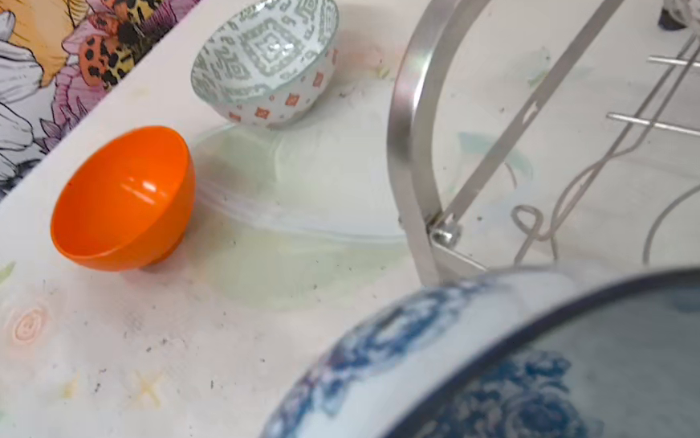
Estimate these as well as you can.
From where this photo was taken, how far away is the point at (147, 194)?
15.1 inches.
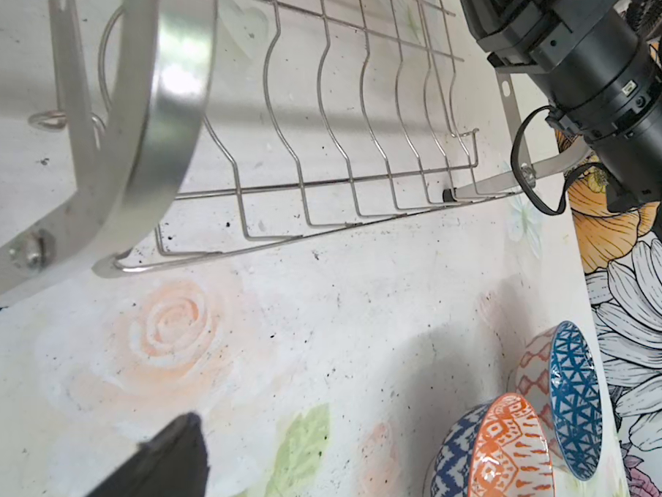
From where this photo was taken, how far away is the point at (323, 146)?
12.6 inches.
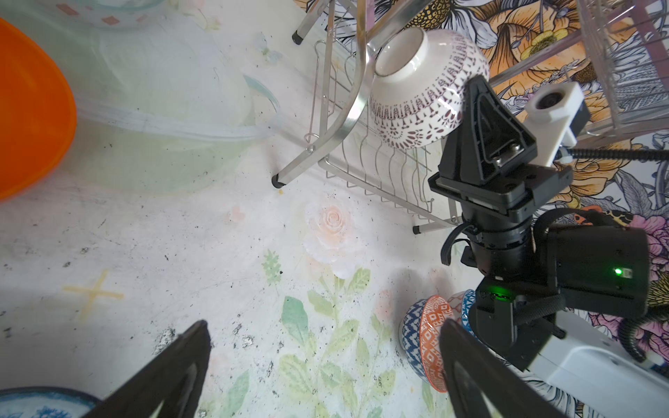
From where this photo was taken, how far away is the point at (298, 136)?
12.9 inches.
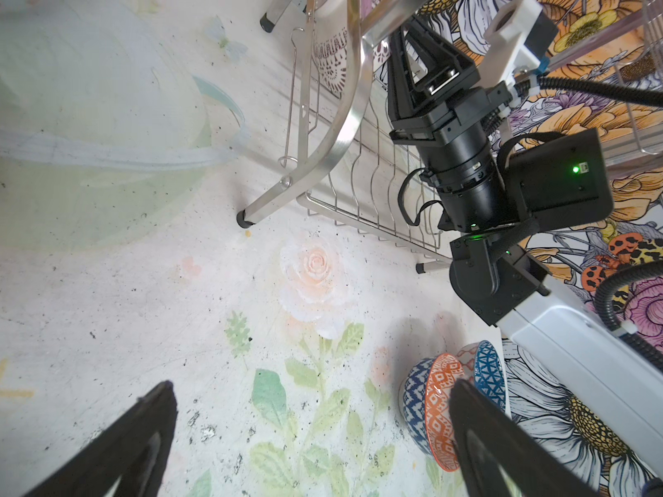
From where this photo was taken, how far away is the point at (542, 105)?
21.9 inches.
